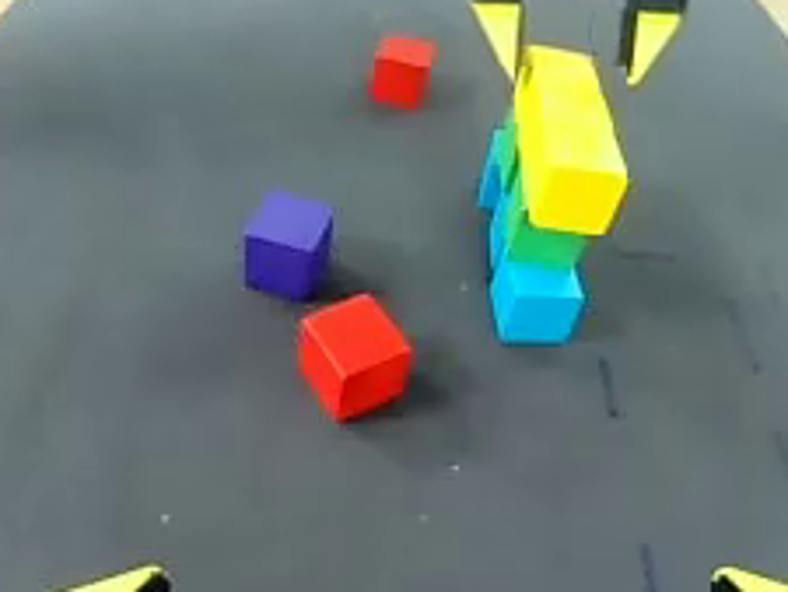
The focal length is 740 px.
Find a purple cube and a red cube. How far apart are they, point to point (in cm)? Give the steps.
Purple cube: at (285, 243), depth ≈ 28.8 cm
Red cube: at (355, 355), depth ≈ 26.1 cm
Offset across the image ≈ 5.4 cm
Depth offset = 28.8 − 26.1 = 2.7 cm
Straight-line distance = √(offset across the image² + depth offset²) = √(5.4² + 2.7²) = 6.0 cm
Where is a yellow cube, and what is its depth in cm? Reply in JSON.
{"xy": [565, 134], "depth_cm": 27.4}
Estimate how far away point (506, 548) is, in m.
0.256
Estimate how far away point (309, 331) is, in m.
0.266
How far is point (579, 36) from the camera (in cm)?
54.2
